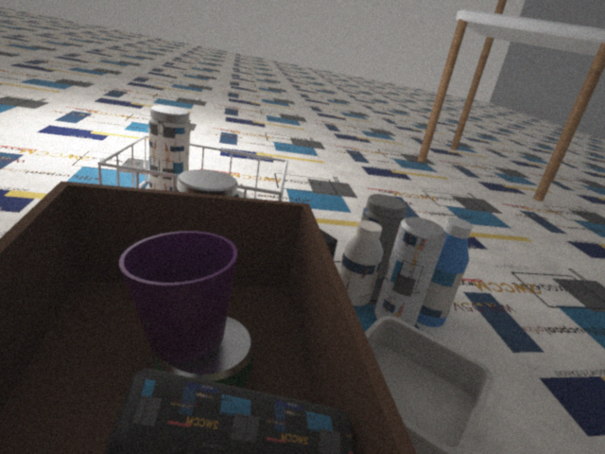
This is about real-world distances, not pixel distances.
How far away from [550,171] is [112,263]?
3.699 feet

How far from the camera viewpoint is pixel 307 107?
6.228ft

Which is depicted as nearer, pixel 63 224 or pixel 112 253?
pixel 63 224

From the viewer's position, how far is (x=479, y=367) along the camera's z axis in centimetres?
37.8

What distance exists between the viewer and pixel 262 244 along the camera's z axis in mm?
480

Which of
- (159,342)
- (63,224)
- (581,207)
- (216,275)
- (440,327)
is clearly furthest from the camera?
(581,207)

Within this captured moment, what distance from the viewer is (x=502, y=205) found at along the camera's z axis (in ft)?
3.307

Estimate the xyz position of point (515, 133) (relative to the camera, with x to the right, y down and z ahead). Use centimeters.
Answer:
(140.4, -61.4, 248.2)

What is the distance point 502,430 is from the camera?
1.185ft

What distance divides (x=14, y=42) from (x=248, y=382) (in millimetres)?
2424

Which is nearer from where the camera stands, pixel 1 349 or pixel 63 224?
pixel 1 349

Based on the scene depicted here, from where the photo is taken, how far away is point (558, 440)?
14.16 inches

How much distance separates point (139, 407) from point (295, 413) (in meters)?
0.086

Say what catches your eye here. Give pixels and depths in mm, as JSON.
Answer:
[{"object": "cup", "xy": [181, 306], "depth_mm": 296}, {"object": "bottle", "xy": [446, 274], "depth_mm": 456}, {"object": "can", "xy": [410, 269], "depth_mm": 432}, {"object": "jar", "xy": [168, 145], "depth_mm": 642}]

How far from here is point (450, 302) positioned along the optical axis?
47.7cm

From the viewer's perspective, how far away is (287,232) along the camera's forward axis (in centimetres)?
47.8

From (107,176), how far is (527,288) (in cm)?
76.6

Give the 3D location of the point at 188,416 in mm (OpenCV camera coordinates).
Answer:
(-57, 96, 204)
